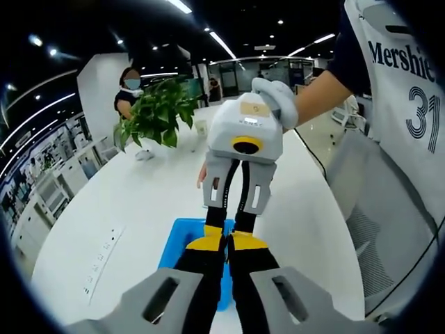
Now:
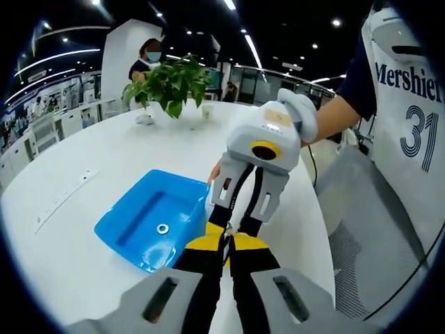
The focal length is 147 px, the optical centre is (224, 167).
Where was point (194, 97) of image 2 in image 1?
[184, 120]
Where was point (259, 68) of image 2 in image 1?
[234, 59]
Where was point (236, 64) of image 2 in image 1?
[211, 62]
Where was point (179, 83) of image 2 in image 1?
[165, 114]
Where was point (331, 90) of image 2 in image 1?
[309, 57]
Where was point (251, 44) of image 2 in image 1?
[218, 39]
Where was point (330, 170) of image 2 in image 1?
[338, 157]
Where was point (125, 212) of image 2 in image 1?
[169, 264]
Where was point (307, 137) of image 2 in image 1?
moved
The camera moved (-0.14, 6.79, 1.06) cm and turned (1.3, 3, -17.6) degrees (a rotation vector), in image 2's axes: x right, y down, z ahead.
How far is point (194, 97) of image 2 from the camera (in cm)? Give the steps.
Match in image 1: (184, 120)
Lens distortion: too large to triangulate
Depth ≈ 56.3 cm
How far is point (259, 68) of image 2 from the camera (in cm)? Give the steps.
Match in image 1: (234, 59)
Lens distortion: too large to triangulate
Depth ≈ 507.0 cm
